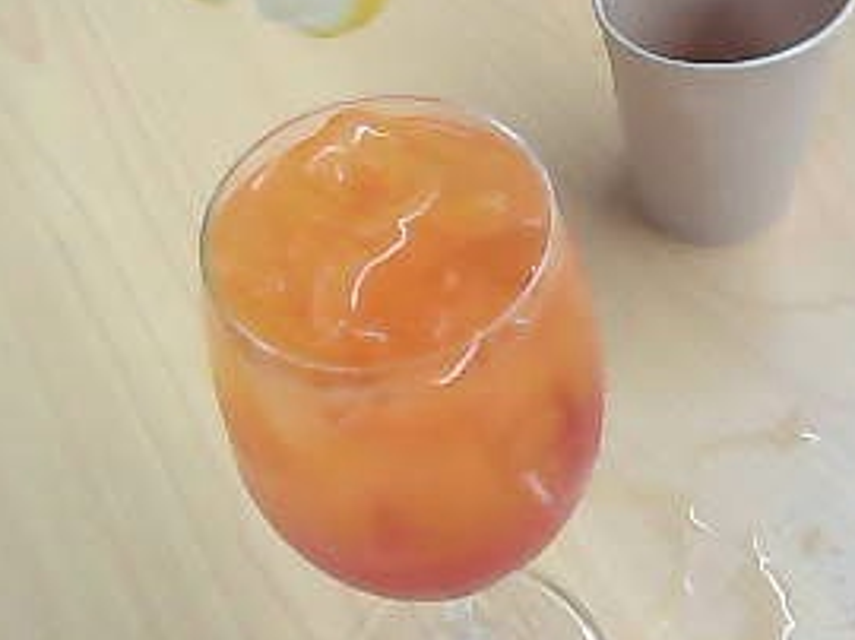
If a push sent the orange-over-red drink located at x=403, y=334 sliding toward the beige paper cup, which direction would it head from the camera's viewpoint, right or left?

right

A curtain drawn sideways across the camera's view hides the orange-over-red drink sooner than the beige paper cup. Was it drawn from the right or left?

left

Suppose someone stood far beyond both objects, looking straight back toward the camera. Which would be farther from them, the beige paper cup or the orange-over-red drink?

the orange-over-red drink

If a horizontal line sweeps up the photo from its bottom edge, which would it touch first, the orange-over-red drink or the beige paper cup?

the orange-over-red drink

